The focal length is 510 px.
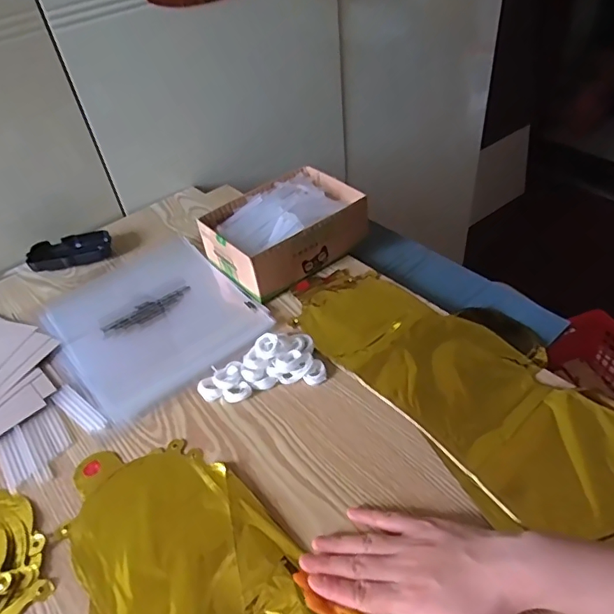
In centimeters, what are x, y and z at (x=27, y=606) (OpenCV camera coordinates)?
(-21.8, 23.4, 39.5)

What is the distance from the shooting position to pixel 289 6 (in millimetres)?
825

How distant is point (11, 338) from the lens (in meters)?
0.616

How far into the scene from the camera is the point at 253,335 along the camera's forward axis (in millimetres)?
574

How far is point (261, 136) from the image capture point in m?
0.912

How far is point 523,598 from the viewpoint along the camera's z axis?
0.334m

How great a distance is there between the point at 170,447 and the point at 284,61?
681 millimetres

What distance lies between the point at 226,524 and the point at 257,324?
0.233 meters

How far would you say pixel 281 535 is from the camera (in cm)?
41.0

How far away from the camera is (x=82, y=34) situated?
662mm

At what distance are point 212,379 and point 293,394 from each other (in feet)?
0.283

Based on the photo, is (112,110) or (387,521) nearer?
(387,521)

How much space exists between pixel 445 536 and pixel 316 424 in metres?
0.157

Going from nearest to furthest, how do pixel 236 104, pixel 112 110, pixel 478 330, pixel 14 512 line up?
pixel 14 512 < pixel 478 330 < pixel 112 110 < pixel 236 104

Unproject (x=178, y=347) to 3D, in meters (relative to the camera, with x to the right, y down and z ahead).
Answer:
(-0.148, 0.046, 0.584)

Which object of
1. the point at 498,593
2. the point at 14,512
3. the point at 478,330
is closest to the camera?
the point at 498,593

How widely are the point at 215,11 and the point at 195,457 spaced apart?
25.50 inches

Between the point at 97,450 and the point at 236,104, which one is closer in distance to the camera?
the point at 97,450

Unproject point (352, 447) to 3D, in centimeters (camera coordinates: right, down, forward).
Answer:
(4.2, 13.0, 46.8)

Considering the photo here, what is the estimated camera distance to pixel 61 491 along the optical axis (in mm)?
463

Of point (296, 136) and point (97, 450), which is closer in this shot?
point (97, 450)

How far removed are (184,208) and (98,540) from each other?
0.521 meters

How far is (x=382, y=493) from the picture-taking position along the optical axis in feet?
1.426
